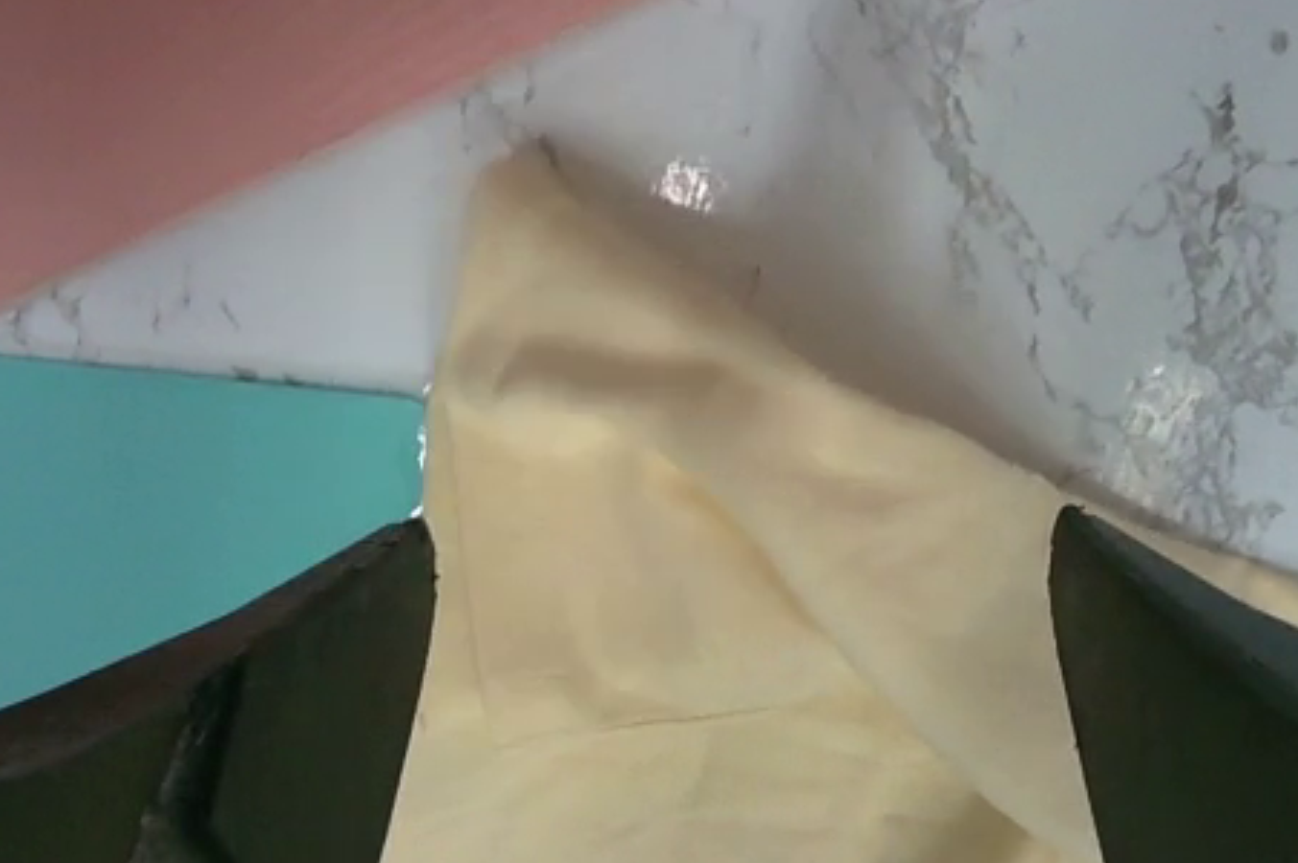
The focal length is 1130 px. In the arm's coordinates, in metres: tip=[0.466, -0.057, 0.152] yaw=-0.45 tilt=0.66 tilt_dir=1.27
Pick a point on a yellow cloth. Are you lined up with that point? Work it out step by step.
Yellow cloth: pixel (743, 821)
Spot straight below the gripper: (808, 361)
Error right in the picture ≈ -0.018 m
Error up in the picture ≈ -0.135 m
Picture right, in the arm's axes = (cos(yaw), sin(yaw)) = (cos(-0.45), sin(-0.45)) = (0.900, -0.435)
Picture up, in the arm's axes = (-sin(yaw), cos(yaw)) = (0.435, 0.900)
Move = error right * picture right + error up * picture up = -0.018 * (0.900, -0.435) + (-0.135) * (0.435, 0.900) = (-0.075, -0.114) m
New position = tip + move = (0.466, -0.057) + (-0.075, -0.114) = (0.391, -0.171) m
Length of the move = sqrt((-0.075)^2 + (-0.114)^2) = 0.136 m
Lined up (within 0.02 m)? 0.136 >= 0.02, so no
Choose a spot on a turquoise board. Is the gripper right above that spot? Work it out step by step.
Turquoise board: pixel (33, 519)
Spot straight below the gripper: (808, 361)
Error right in the picture ≈ -0.223 m
Error up in the picture ≈ -0.050 m
Picture right, in the arm's axes = (cos(yaw), sin(yaw)) = (cos(-0.45), sin(-0.45)) = (0.900, -0.435)
Picture up, in the arm's axes = (-sin(yaw), cos(yaw)) = (0.435, 0.900)
Move = error right * picture right + error up * picture up = -0.223 * (0.900, -0.435) + (-0.050) * (0.435, 0.900) = (-0.222, 0.052) m
New position = tip + move = (0.466, -0.057) + (-0.222, 0.052) = (0.244, -0.005) m
Length of the move = sqrt((-0.222)^2 + 0.052^2) = 0.228 m
Lined up (within 0.02 m)? 0.228 >= 0.02, so no
